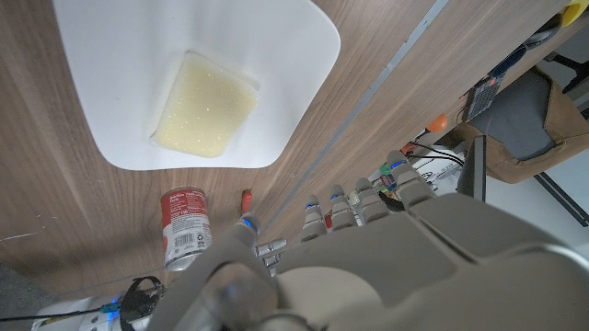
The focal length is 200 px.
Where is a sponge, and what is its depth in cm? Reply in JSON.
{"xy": [204, 103], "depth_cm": 19.5}
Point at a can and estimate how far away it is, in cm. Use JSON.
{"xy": [186, 231], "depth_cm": 29.2}
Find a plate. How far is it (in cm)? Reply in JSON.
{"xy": [121, 55], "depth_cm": 15.0}
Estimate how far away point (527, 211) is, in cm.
146.9
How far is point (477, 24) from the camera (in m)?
0.279
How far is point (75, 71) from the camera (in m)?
0.143
